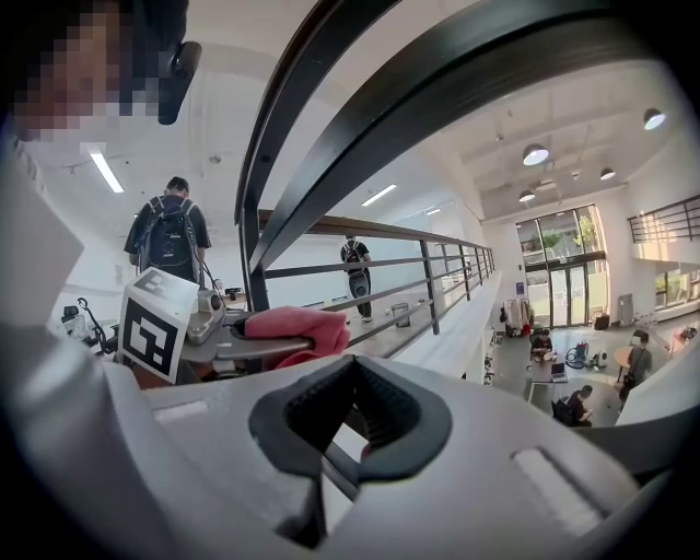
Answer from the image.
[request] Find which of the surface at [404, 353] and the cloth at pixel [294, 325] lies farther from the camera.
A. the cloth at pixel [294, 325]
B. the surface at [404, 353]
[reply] B. the surface at [404, 353]
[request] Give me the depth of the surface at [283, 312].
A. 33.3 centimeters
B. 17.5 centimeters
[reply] B. 17.5 centimeters
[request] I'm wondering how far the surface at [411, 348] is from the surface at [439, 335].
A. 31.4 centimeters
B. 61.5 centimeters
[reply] A. 31.4 centimeters
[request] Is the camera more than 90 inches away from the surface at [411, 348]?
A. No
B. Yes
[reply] A. No
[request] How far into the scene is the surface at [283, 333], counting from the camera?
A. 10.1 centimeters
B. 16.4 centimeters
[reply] B. 16.4 centimeters
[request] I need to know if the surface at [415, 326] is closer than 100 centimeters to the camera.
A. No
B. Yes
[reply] A. No
